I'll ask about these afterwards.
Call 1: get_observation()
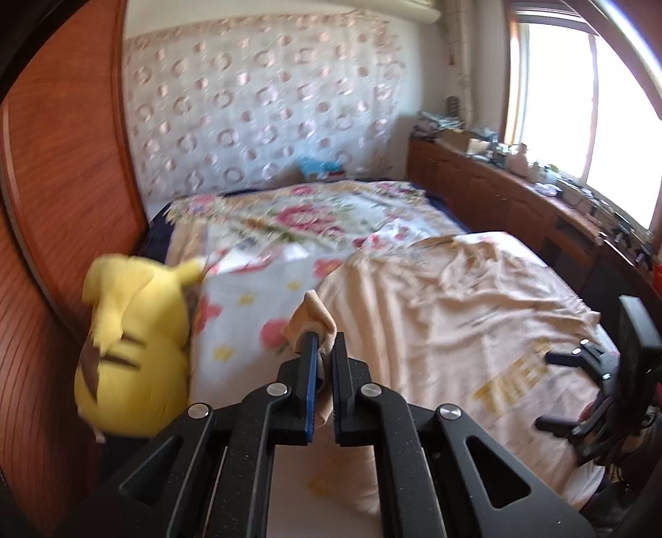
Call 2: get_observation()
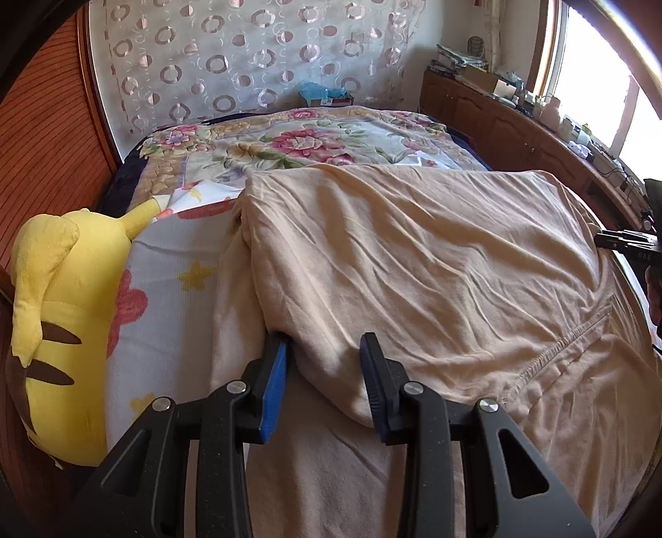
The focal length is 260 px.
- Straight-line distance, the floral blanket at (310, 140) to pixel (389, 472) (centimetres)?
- The distance is about 92.2 centimetres.
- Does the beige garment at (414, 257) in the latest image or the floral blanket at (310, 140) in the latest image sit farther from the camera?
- The floral blanket is further away.
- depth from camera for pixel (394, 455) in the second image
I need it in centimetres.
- Pixel (394, 455) in the second image sits about 9.4 centimetres away.
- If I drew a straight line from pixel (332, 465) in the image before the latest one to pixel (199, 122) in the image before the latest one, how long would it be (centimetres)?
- Estimated: 204.7 centimetres.
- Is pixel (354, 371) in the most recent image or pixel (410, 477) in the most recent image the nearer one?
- Pixel (410, 477) in the most recent image, by the look of it.
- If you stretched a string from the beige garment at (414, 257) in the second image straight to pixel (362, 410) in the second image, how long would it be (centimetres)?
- Roughly 9.6 centimetres.
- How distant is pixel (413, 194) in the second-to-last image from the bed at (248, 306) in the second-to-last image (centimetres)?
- 127.7 centimetres
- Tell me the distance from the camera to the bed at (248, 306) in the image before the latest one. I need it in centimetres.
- The camera is 33.2 centimetres from the bed at (248, 306) in the image before the latest one.
